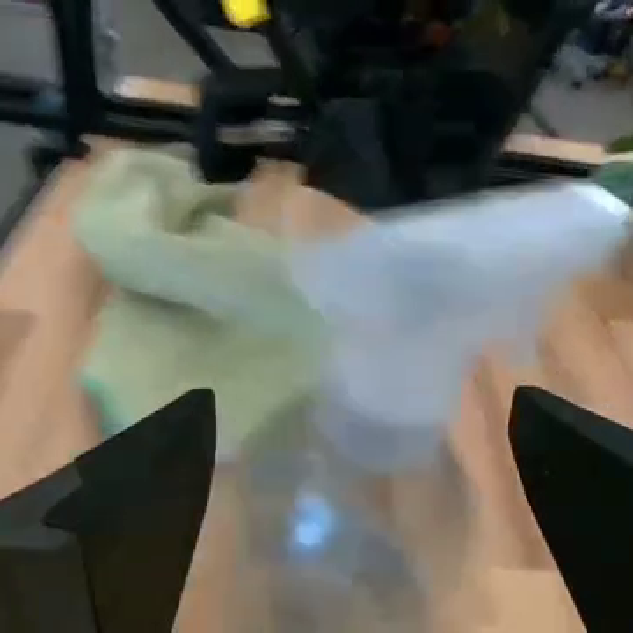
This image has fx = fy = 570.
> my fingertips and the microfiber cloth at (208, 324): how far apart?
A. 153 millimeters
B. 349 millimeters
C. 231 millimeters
B. 349 millimeters
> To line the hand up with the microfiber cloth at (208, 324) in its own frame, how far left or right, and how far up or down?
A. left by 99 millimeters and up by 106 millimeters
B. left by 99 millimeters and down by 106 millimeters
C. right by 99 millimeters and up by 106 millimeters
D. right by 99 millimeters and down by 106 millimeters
B. left by 99 millimeters and down by 106 millimeters
